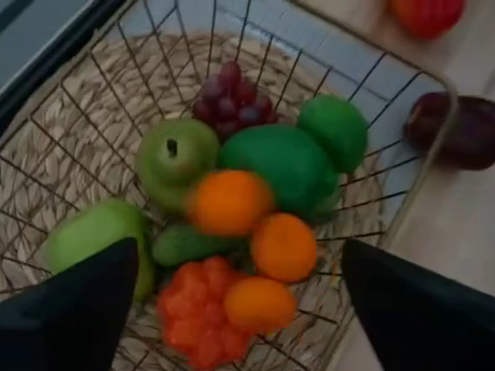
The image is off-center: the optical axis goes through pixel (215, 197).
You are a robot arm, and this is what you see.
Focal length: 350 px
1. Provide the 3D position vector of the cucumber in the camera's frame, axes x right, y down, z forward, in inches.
[-0.9, 1.5, 10.3]
